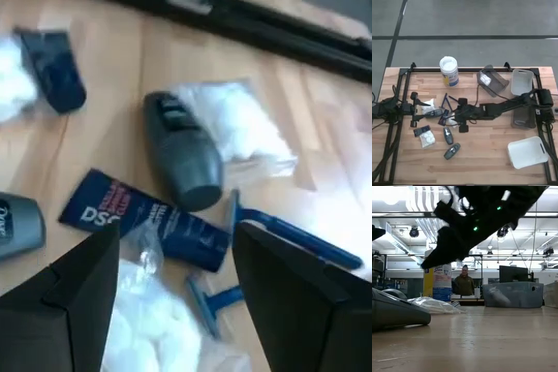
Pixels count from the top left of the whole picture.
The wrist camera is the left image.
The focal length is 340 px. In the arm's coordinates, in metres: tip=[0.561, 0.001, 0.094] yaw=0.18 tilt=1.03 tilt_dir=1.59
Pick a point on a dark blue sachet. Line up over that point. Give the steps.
Dark blue sachet: at (140, 218)
Going straight down, the gripper lands at: (132, 309)
Gap right in the image ≈ 0.005 m
Gap up in the image ≈ 0.057 m
Image right, in the arm's axes = (cos(yaw), sin(yaw)) = (cos(0.18), sin(0.18)) = (0.984, 0.179)
Image up, in the arm's axes = (-sin(yaw), cos(yaw)) = (-0.179, 0.984)
Move = gap right × image right + gap up × image up = 0.005 × (0.984, 0.179) + 0.057 × (-0.179, 0.984) = (-0.005, 0.057) m
New position = tip + move = (0.561, 0.001) + (-0.005, 0.057) = (0.556, 0.058) m
Length of the move = √((-0.005)² + 0.057²) = 0.057 m
Already lined up (within 0.02 m)? 0.057 ≥ 0.02, so no
